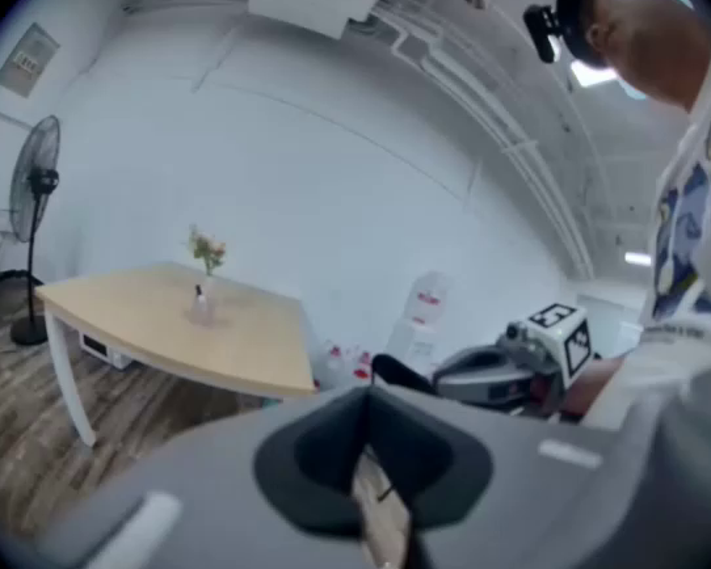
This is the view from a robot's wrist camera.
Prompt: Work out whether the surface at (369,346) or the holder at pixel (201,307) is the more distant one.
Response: the surface at (369,346)

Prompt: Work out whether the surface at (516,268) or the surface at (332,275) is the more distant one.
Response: the surface at (516,268)

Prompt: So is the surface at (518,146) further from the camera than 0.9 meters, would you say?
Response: yes

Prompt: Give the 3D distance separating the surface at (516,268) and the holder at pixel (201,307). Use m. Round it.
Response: 3.0 meters

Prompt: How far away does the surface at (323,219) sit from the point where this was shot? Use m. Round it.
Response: 1.4 meters

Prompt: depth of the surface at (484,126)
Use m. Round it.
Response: 1.3 meters

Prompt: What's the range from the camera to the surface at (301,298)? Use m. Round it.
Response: 1.5 meters

